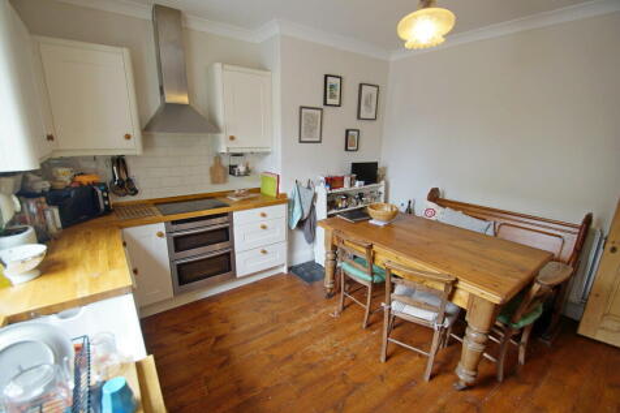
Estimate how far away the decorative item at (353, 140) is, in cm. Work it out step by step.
Edges: (352, 128), (352, 151)
True span ≈ 30.6 cm
Span in the image = 151 - 128 = 23 px
Focal length ≈ 260 px
Depth = focal length * true span / span in the image = 260 * 30.6 / 23 = 345.9 cm
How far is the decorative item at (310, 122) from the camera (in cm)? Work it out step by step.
Edges: (311, 106), (309, 143)
True span ≈ 43.5 cm
Span in the image = sqrt((311 - 309)^2 + (143 - 106)^2) = 37 px
Depth = focal length * true span / span in the image = 260 * 43.5 / 37 = 305.7 cm
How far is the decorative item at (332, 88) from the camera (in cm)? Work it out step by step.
Edges: (333, 74), (332, 107)
True span ≈ 38.8 cm
Span in the image = sqrt((333 - 332)^2 + (107 - 74)^2) = 33 px
Depth = focal length * true span / span in the image = 260 * 38.8 / 33 = 305.7 cm
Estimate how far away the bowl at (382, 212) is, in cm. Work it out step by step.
Edges: (367, 209), (398, 212)
True span ≈ 33.0 cm
Span in the image = sqrt((398 - 367)^2 + (212 - 209)^2) = 31 px
Depth = focal length * true span / span in the image = 260 * 33.0 / 31 = 276.8 cm
